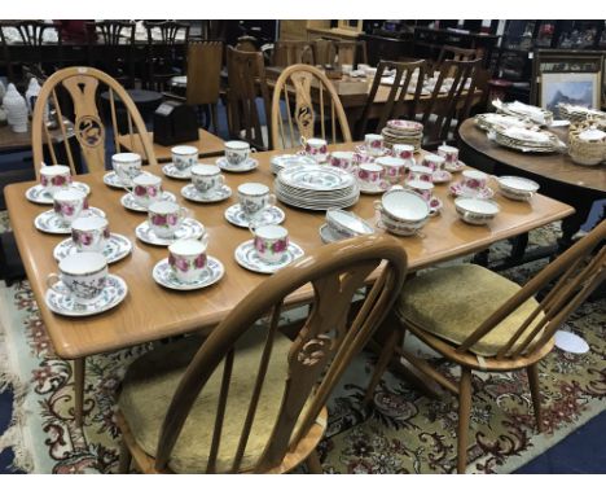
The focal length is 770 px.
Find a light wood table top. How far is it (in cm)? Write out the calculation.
Location: (235, 284)
Opposite edges: (33, 284), (572, 210)
Size in the image = √((572 - 33)² + (284 - 210)²) = 544 px
Actual size ≈ 113.6 cm
Depth = focal length × actual size / size in the image = 770 × 113.6 / 544 = 160.8 cm
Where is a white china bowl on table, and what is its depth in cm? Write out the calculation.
Location: (475, 210)
Opposite edges: (455, 206), (497, 213)
Size in the image = √((497 - 455)² + (213 - 206)²) = 43 px
Actual size ≈ 10.7 cm
Depth = focal length × actual size / size in the image = 770 × 10.7 / 43 = 191.6 cm
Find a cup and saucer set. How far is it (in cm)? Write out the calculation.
Location: (83, 285)
Opposite edges: (47, 289), (124, 283)
Size in the image = √((124 - 47)² + (289 - 283)²) = 77 px
Actual size ≈ 14.8 cm
Depth = focal length × actual size / size in the image = 770 × 14.8 / 77 = 148.0 cm
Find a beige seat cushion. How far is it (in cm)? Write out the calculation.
Location: (201, 419)
Opposite edges: (123, 414), (282, 389)
Size in the image = √((282 - 123)² + (414 - 389)²) = 161 px
Actual size ≈ 33.8 cm
Depth = focal length × actual size / size in the image = 770 × 33.8 / 161 = 161.7 cm
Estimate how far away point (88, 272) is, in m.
1.451
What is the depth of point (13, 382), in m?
2.238
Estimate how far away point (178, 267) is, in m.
1.543
